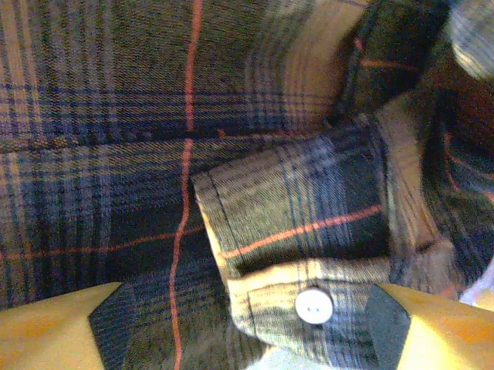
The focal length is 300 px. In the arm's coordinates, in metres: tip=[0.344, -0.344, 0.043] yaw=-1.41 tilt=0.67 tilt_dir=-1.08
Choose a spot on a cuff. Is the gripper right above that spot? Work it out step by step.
Cuff: at (297, 232)
Where the gripper would land: (233, 265)
Error right in the picture ≈ 0.020 m
Error up in the picture ≈ 0.011 m
Picture right, in the arm's axes = (cos(yaw), sin(yaw)) = (cos(-1.41), sin(-1.41)) = (0.160, -0.987)
Picture up, in the arm's axes = (-sin(yaw), cos(yaw)) = (0.987, 0.160)
Move = error right × picture right + error up × picture up = 0.020 × (0.160, -0.987) + 0.011 × (0.987, 0.160) = (0.014, -0.018) m
New position = tip + move = (0.344, -0.344) + (0.014, -0.018) = (0.358, -0.362) m
Distance to move = √(0.014² + (-0.018)²) = 0.023 m
Lined up (within 0.02 m)? 0.023 ≥ 0.02, so no
